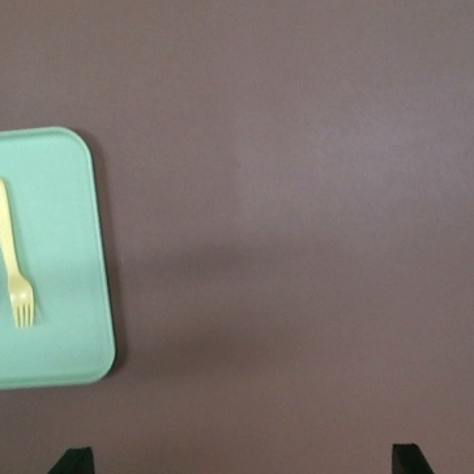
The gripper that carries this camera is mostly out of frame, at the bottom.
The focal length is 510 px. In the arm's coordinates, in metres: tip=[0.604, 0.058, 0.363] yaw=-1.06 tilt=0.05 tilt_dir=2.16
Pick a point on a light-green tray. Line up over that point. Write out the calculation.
Light-green tray: at (46, 169)
Spot straight below the gripper: (282, 283)
Offset right in the image ≈ -0.241 m
Offset up in the image ≈ 0.121 m
Image right, in the arm's axes = (cos(yaw), sin(yaw)) = (cos(-1.06), sin(-1.06)) = (0.489, -0.872)
Image up, in the arm's axes = (-sin(yaw), cos(yaw)) = (0.872, 0.489)
Move = offset right * image right + offset up * image up = -0.241 * (0.489, -0.872) + 0.121 * (0.872, 0.489) = (-0.012, 0.269) m
Goal = tip + move = (0.604, 0.058) + (-0.012, 0.269) = (0.592, 0.327) m
Distance to move = sqrt((-0.012)^2 + 0.269^2) = 0.269 m
Already lined up (within 0.02 m)? 0.269 >= 0.02, so no
